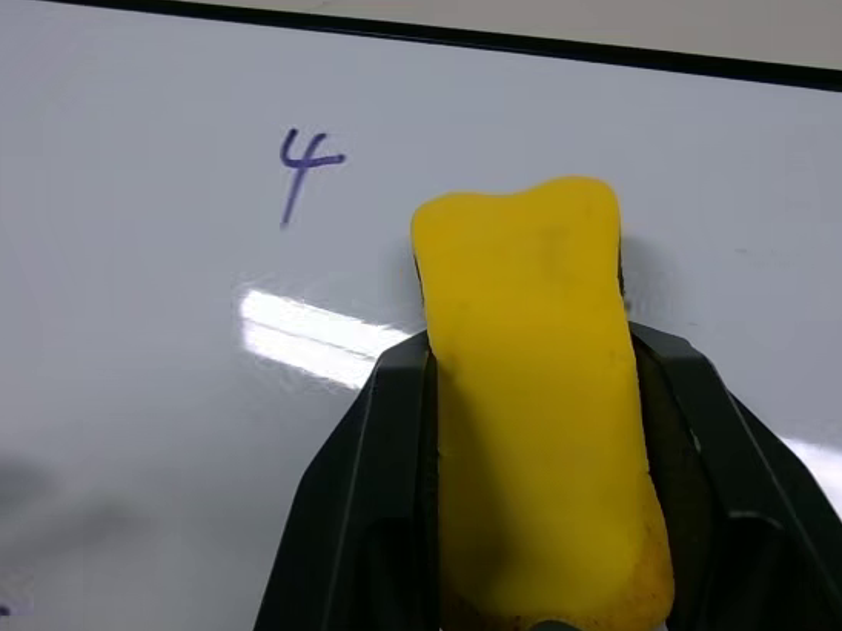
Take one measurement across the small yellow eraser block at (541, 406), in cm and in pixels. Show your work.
Physical size: about 6.4 cm
Edge pixels: (525, 193), (558, 620)
Apparent size = sqrt((558 - 525)^2 + (620 - 193)^2) = 428 px
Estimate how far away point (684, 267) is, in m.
0.12
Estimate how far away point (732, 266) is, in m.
0.12
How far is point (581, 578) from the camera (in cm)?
7.5
